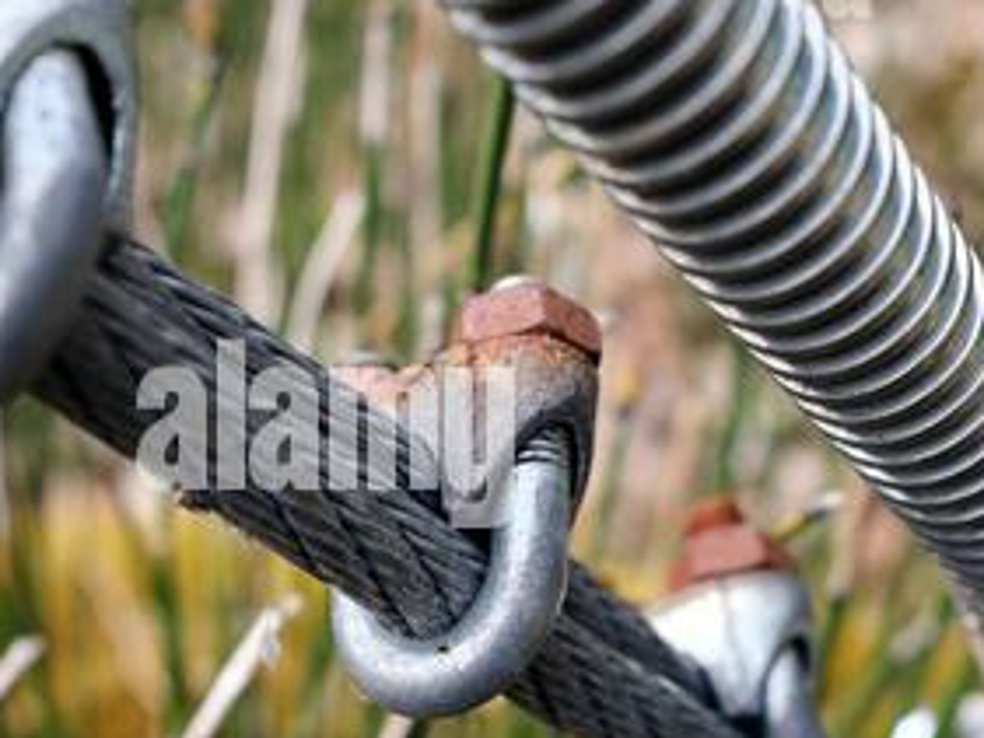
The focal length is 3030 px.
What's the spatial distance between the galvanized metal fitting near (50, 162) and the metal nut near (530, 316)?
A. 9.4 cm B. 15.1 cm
A. 9.4 cm

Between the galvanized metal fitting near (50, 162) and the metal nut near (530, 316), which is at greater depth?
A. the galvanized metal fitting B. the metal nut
B. the metal nut

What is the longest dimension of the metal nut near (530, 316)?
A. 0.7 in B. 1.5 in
A. 0.7 in

